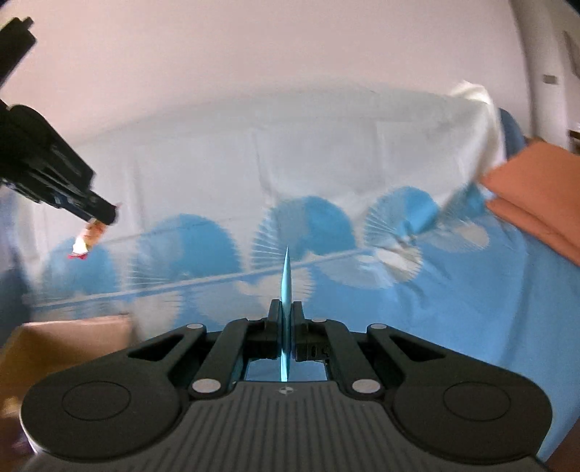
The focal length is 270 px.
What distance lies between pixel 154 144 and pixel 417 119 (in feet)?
2.454

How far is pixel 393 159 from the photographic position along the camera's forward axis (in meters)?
0.701

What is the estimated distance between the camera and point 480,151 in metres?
0.766

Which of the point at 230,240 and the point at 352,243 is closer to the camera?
the point at 230,240

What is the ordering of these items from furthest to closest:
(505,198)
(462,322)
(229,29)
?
1. (505,198)
2. (229,29)
3. (462,322)

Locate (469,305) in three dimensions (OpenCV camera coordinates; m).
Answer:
(0.363, 0.123, 0.440)

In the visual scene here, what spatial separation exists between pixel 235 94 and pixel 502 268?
2.773ft

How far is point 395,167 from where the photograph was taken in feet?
2.315

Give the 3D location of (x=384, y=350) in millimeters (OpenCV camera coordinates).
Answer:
(29, 31, 71)

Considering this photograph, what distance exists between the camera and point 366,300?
0.521m

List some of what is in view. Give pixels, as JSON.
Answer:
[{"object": "thin blue packet", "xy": [286, 279]}]

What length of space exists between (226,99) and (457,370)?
2.561 feet

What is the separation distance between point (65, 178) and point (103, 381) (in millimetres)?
148

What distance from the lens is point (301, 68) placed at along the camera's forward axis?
0.683 meters

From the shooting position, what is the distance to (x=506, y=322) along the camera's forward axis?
1.199 ft

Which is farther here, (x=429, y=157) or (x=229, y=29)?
(x=429, y=157)

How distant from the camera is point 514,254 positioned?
0.552 meters

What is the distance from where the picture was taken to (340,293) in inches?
21.97
